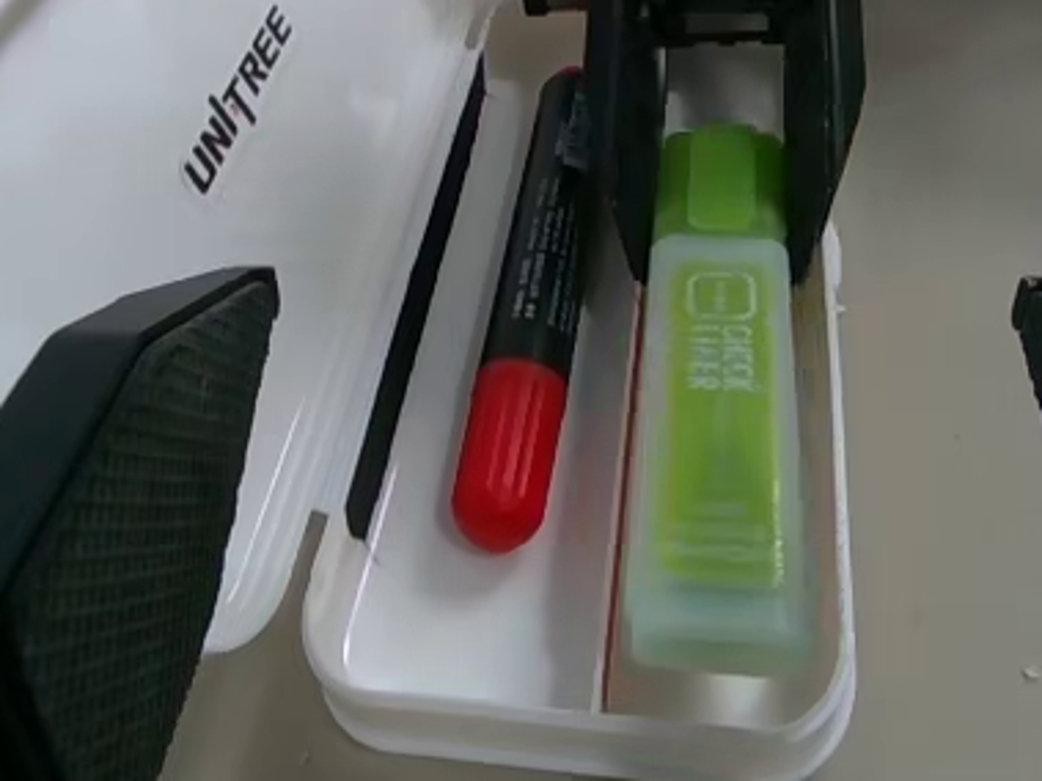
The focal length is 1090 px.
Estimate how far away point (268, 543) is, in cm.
17.8
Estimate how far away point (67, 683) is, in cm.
6.2
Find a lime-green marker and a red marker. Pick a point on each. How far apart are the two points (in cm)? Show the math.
Lime-green marker: pixel (721, 600), depth ≈ 15.8 cm
Red marker: pixel (512, 413), depth ≈ 20.1 cm
Offset across the image ≈ 3.9 cm
Depth offset = 20.1 - 15.8 = 4.3 cm
Distance = sqrt(offset across the image^2 + depth offset^2) = sqrt(3.9^2 + 4.3^2) = 5.8 cm
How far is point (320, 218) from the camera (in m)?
0.220
